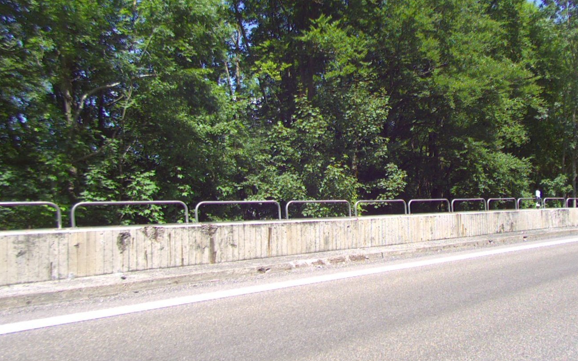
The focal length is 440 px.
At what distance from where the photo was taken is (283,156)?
18144 mm

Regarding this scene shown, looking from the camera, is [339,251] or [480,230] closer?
[339,251]

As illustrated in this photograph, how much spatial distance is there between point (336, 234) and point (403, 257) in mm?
1546

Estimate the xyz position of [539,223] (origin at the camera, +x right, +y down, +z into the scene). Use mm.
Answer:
(9053, 1497, 15607)

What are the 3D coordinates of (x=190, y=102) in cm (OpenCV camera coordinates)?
(-269, -205, 1225)

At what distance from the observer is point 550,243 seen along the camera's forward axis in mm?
12066

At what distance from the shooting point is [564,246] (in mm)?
11580

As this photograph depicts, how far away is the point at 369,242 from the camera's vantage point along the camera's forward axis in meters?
10.5

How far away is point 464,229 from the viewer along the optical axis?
12807mm

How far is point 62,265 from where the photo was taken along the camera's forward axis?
21.5ft

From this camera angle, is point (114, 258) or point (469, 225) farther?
point (469, 225)

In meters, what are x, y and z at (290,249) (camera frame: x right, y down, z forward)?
(0.04, 1.35, 9.05)

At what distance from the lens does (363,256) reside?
933cm

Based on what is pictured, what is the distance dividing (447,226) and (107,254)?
909 cm

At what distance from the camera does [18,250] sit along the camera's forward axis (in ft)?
20.5

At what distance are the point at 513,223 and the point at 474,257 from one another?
6004mm

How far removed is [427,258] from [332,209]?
22.9 ft

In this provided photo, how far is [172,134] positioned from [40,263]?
7482mm

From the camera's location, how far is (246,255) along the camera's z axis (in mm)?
8428

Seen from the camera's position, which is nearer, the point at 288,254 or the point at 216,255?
the point at 216,255

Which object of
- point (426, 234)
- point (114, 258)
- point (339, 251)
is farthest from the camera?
point (426, 234)

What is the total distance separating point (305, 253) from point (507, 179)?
23653 mm

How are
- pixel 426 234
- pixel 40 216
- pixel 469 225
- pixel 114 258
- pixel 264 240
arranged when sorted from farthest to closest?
pixel 469 225 → pixel 426 234 → pixel 40 216 → pixel 264 240 → pixel 114 258
